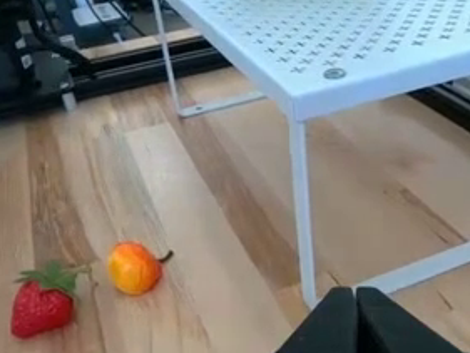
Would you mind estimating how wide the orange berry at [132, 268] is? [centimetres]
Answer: 3.3
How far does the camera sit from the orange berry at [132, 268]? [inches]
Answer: 12.8
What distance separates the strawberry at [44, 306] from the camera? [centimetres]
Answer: 30.2
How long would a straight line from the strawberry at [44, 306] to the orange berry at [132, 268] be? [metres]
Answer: 0.052
